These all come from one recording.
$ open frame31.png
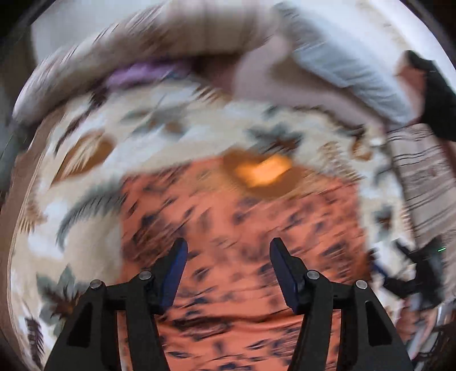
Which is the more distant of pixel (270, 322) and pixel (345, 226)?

Pixel (345, 226)

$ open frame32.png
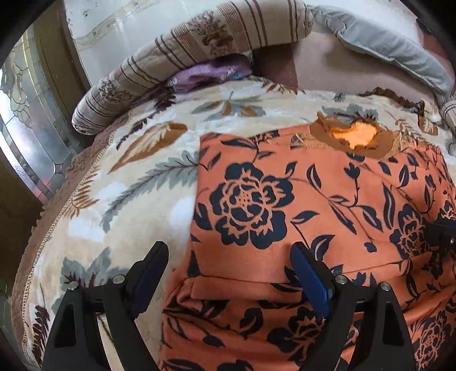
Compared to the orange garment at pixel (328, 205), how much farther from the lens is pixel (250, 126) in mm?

About 134 millimeters

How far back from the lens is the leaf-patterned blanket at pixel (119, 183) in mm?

About 243 millimeters

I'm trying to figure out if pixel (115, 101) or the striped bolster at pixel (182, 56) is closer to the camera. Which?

The striped bolster at pixel (182, 56)

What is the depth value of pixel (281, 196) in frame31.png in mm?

About 276 millimeters

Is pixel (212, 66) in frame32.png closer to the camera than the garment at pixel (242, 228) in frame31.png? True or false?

False

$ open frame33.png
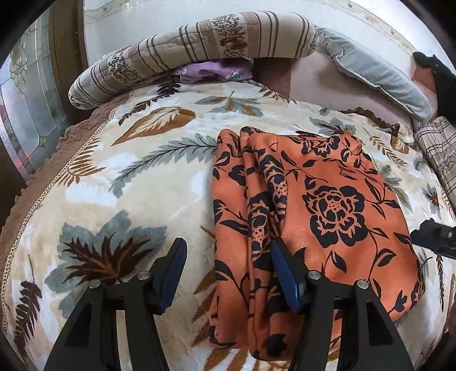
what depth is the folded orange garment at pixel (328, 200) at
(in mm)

About 144 millimeters

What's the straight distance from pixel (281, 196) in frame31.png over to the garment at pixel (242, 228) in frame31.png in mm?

About 93 millimeters

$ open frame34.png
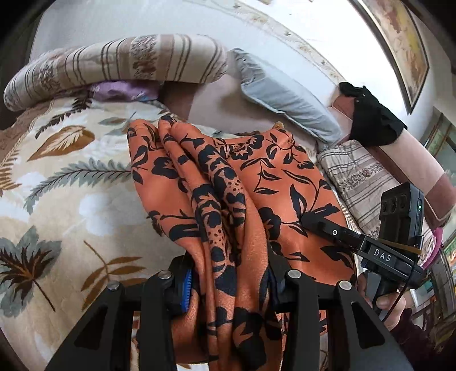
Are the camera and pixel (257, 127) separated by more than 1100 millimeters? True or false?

False

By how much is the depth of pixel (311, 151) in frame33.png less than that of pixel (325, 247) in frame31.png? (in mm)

32 millimeters

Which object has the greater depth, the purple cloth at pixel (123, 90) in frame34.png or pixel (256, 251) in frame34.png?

The purple cloth at pixel (123, 90) in frame34.png

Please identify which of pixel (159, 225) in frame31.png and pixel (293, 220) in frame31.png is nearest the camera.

Pixel (159, 225) in frame31.png

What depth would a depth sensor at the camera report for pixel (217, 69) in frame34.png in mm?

About 372 millimeters

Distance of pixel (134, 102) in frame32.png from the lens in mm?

About 405 millimeters

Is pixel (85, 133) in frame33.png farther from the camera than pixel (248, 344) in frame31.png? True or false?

True

